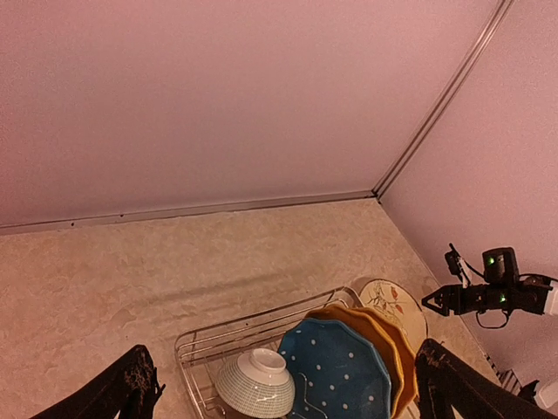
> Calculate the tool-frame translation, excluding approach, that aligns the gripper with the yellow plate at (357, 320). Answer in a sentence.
Aligning the claw with the yellow plate at (357, 320) in the gripper's frame takes 10.1cm right and 20.5cm down.
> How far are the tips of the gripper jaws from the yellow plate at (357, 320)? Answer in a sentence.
The separation between the fingertips and the yellow plate at (357, 320) measures 31.0cm.
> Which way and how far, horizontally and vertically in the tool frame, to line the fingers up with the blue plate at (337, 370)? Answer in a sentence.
To line the gripper up with the blue plate at (337, 370) in its own frame, it should move 7.5cm right and 26.0cm down.
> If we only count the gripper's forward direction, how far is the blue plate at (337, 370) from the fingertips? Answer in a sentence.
For the fingertips to be even with the blue plate at (337, 370), the arm must advance 17.0cm.
